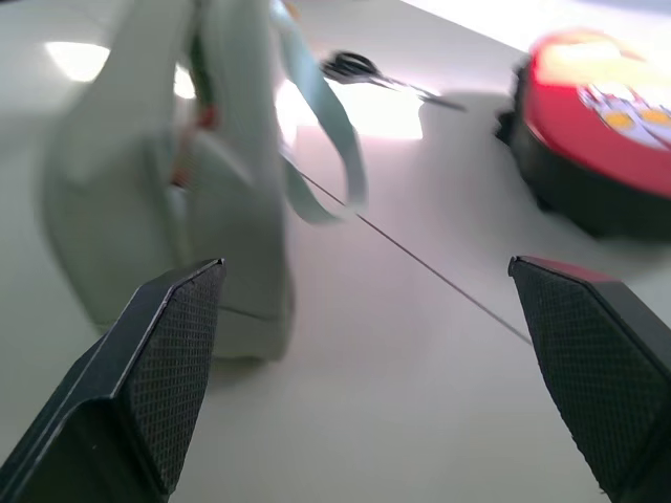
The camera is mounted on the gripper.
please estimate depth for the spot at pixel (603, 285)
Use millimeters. 74 millimeters
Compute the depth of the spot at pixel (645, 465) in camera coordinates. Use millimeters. 61 millimeters
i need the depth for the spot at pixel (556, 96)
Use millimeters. 359 millimeters
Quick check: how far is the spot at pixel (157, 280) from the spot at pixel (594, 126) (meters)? 0.369 meters
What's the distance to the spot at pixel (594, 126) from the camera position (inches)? 13.1 inches
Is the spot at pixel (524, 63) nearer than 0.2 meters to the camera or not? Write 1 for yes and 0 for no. 0
